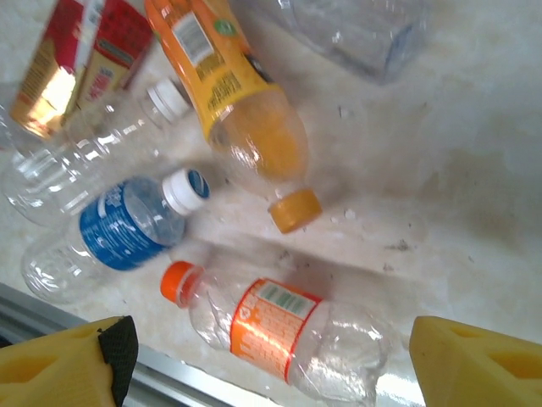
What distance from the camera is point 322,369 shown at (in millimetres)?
173

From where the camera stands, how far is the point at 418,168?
0.708ft

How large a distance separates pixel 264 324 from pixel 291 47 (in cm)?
20.4

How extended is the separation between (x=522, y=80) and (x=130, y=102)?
0.27 meters

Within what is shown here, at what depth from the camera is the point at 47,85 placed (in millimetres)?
272

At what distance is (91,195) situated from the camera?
0.901 feet

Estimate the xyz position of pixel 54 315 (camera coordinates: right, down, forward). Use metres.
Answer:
(-0.221, 0.111, 0.336)

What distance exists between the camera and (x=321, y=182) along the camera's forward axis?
0.24 metres

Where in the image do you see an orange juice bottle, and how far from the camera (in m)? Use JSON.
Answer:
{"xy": [246, 111], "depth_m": 0.203}

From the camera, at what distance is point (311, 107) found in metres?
0.25

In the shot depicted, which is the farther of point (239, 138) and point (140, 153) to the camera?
point (140, 153)

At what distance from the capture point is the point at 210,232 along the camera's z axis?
272 millimetres

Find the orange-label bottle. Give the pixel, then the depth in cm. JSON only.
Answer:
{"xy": [279, 326], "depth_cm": 18.3}

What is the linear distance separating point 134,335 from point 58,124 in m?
0.26

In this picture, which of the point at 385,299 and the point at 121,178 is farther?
the point at 121,178

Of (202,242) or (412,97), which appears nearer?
(412,97)

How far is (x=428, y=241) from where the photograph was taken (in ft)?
0.69

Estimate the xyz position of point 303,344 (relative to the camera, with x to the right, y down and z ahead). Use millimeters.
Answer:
(17, 73, 176)

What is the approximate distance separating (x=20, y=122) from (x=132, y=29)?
0.12 metres

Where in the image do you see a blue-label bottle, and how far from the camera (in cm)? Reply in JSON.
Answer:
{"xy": [119, 230], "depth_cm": 22.9}
